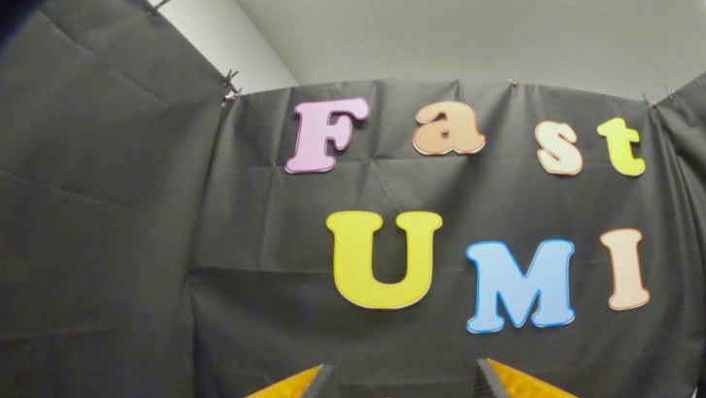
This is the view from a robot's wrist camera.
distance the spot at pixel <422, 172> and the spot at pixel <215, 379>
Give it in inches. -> I'd say 45.0 in.
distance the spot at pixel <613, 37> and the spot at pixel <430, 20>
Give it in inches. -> I'd say 62.3 in.
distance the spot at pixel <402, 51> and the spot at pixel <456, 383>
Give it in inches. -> I'd say 113.7 in.
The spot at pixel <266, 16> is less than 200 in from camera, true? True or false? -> true
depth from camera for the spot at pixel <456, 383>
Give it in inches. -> Around 30.0 in.
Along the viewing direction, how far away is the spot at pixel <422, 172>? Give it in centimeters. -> I'd estimate 103.1 cm.
